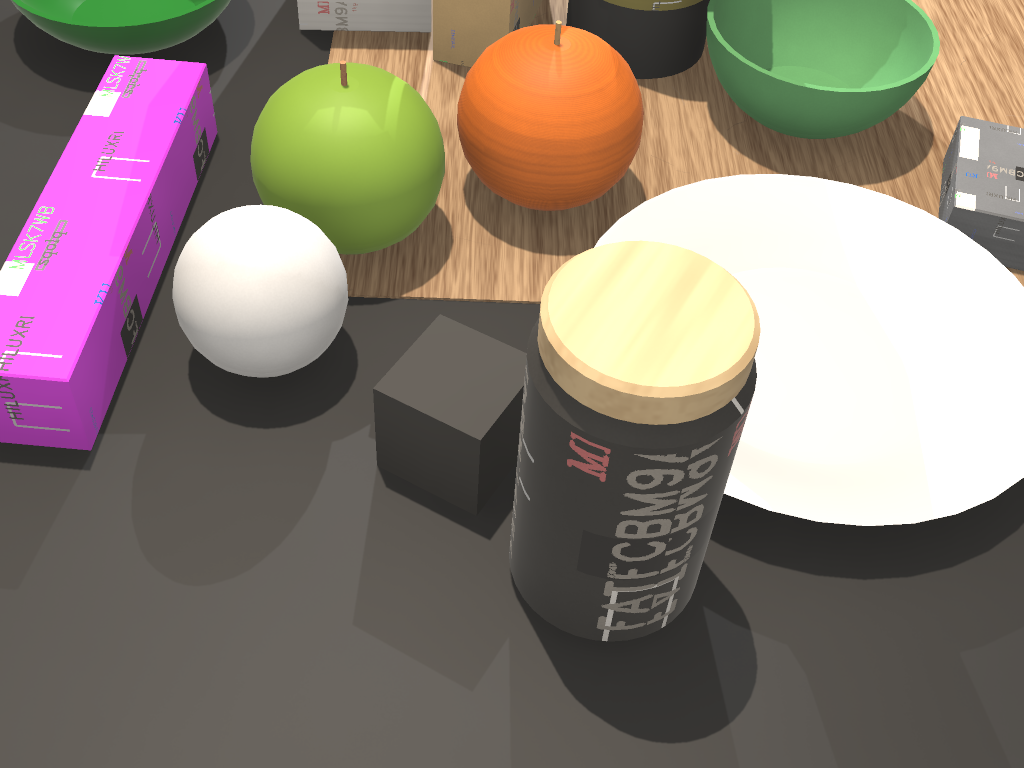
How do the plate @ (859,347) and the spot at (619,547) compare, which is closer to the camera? The spot at (619,547)
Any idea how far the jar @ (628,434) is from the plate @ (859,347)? Around 21.1 centimetres
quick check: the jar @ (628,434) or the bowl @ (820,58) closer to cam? The jar
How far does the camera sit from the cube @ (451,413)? Around 41.6 centimetres
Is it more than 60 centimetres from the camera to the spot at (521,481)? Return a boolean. False
